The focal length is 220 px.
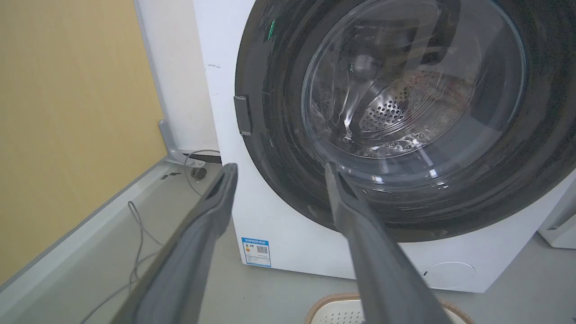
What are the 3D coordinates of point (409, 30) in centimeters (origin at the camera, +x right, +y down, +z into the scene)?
(17.1, -17.4, 29.4)

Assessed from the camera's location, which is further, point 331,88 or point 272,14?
point 331,88

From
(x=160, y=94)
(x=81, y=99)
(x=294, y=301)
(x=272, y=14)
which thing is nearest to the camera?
(x=272, y=14)

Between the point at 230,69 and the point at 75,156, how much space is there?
2.168 ft

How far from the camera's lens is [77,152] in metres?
0.652

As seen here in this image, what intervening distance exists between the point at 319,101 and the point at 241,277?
20.08 inches

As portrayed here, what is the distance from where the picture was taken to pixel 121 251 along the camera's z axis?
681mm

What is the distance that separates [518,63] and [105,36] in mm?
1022

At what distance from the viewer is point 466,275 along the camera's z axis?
1.550ft

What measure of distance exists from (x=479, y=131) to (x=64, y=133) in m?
0.992

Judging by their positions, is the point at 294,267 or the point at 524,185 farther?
the point at 294,267

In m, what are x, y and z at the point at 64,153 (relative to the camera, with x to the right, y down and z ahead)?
(-0.653, -0.010, 0.618)

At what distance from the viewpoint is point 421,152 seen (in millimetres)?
387

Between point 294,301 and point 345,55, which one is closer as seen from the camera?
point 345,55

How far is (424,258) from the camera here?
1.517 feet

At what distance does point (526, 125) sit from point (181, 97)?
1.061m

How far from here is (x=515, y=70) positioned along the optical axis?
0.277m

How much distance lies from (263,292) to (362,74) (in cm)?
55.1

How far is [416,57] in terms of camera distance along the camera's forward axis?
1.046 feet

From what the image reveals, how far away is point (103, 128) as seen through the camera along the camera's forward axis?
72.3 cm

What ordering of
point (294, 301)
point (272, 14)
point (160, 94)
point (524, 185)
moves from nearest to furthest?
point (272, 14)
point (524, 185)
point (294, 301)
point (160, 94)

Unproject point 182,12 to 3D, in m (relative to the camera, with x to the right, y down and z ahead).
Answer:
(-0.376, -0.524, 0.772)

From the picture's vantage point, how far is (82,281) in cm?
59.4
